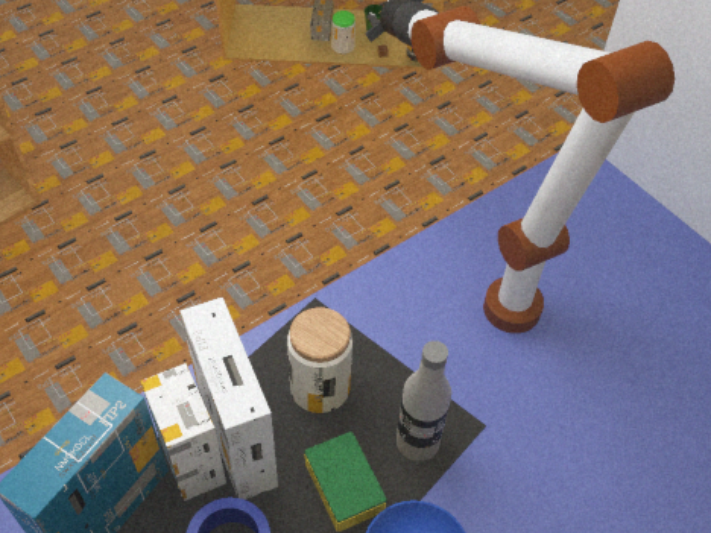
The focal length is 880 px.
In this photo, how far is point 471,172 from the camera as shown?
2760mm

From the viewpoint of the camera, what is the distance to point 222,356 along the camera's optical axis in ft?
3.41

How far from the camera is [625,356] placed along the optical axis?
1304mm

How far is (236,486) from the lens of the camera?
3.630 feet

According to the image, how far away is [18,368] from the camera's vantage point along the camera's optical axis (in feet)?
7.49

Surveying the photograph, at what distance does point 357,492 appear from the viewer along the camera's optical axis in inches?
44.00

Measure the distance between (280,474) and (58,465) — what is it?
31.6 centimetres

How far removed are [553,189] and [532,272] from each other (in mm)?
187

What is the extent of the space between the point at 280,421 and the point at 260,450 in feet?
0.53

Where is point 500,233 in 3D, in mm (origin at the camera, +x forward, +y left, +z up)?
(1212, -199, 46)

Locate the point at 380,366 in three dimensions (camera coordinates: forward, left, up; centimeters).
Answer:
(127.8, -3.6, -14.5)

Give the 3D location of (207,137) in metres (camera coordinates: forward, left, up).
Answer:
(2.818, 0.472, 0.411)

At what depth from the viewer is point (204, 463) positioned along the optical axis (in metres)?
1.09

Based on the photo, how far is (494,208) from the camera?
1473 mm

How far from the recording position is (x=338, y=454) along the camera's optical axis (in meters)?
1.15

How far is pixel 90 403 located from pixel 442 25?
646 millimetres
